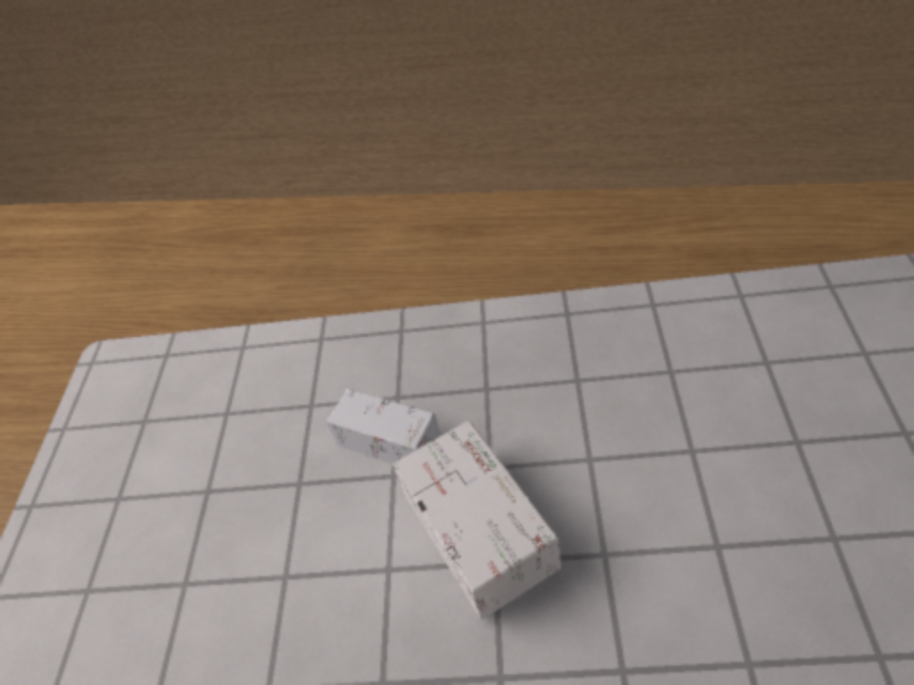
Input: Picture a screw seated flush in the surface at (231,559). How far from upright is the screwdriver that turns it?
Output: Approximately 0 degrees.
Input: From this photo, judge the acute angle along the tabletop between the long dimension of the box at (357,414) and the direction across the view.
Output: Approximately 24 degrees.
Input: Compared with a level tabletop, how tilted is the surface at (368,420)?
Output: Approximately 0 degrees.
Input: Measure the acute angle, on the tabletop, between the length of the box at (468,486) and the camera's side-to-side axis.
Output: Approximately 60 degrees.
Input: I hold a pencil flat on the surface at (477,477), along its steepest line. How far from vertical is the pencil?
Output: Approximately 90 degrees.
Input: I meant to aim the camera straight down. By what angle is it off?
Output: Approximately 41 degrees.
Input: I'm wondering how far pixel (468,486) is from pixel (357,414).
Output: Approximately 8 cm.
